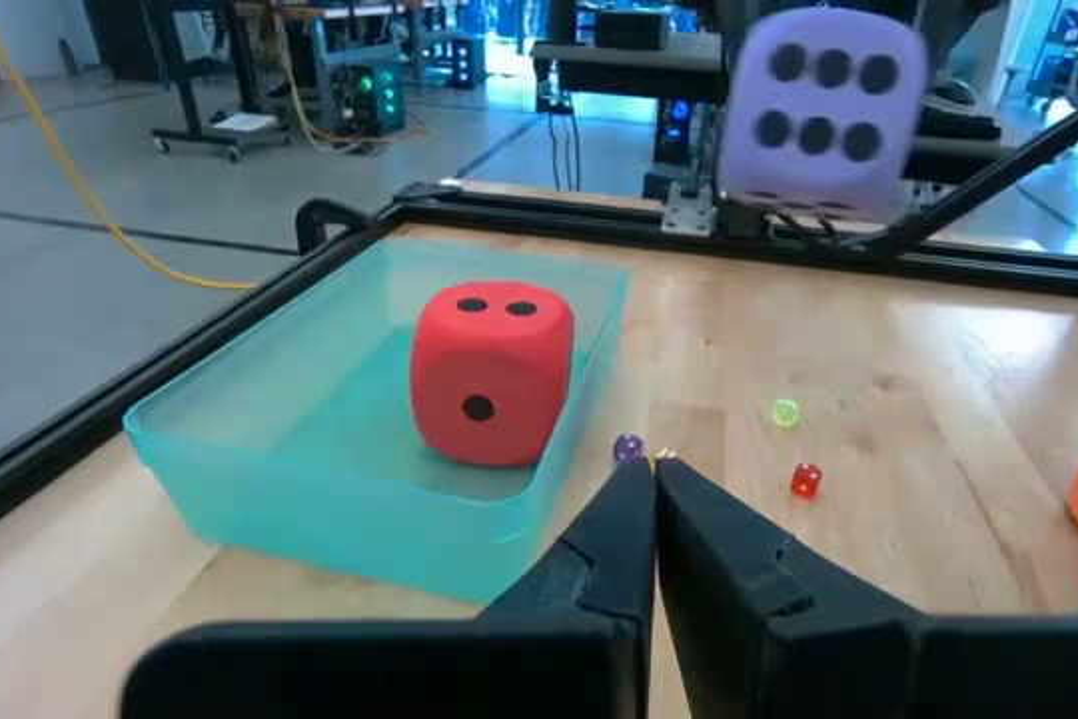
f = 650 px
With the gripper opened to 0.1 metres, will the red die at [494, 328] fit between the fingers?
Yes.
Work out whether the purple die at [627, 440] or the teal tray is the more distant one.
The purple die.
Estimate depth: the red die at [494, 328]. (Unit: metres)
0.32 metres.
